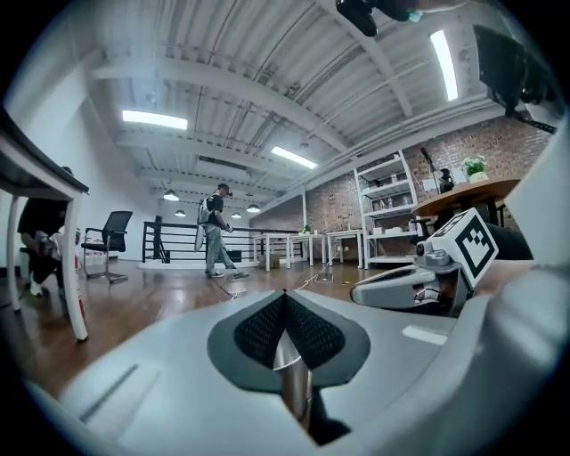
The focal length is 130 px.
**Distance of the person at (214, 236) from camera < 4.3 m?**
yes

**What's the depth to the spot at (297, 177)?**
I'd estimate 4.31 m.

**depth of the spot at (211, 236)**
2.00 m from the camera.

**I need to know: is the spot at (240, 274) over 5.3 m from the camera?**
no

